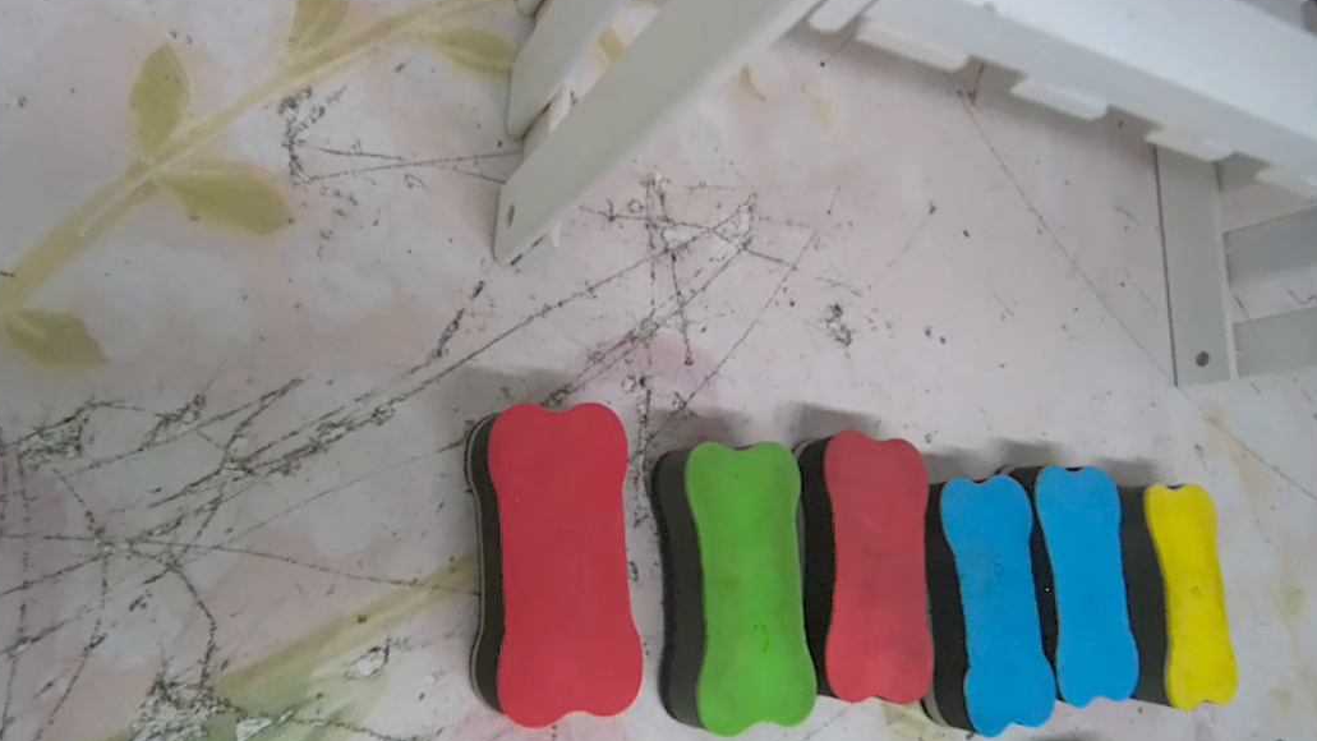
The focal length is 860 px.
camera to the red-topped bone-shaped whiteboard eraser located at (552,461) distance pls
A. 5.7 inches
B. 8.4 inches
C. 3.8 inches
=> B
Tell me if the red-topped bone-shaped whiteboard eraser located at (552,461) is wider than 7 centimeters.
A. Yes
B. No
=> B
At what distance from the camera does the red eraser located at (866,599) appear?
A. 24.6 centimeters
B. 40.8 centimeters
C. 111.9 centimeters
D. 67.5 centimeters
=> A
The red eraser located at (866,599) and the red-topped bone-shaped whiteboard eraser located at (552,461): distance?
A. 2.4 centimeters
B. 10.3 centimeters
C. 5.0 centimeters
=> B
